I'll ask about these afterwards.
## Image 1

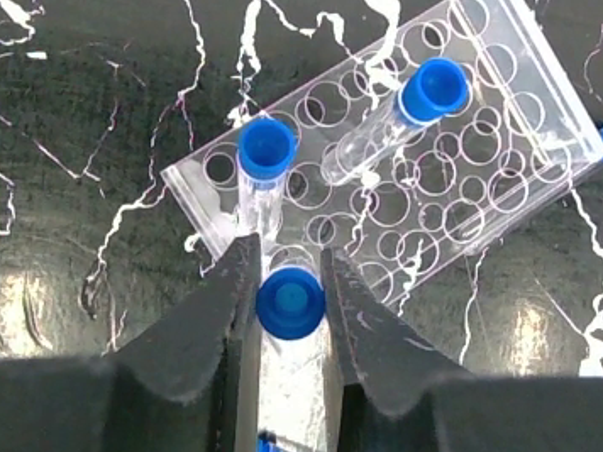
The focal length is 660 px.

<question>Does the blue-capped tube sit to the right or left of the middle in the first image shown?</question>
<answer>right</answer>
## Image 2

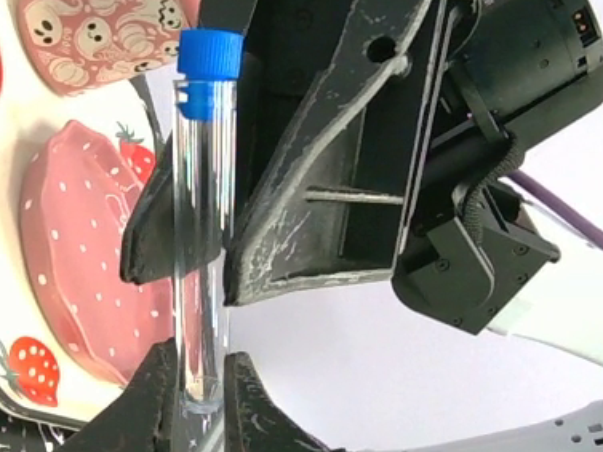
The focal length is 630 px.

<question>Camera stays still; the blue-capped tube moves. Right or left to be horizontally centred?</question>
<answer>right</answer>
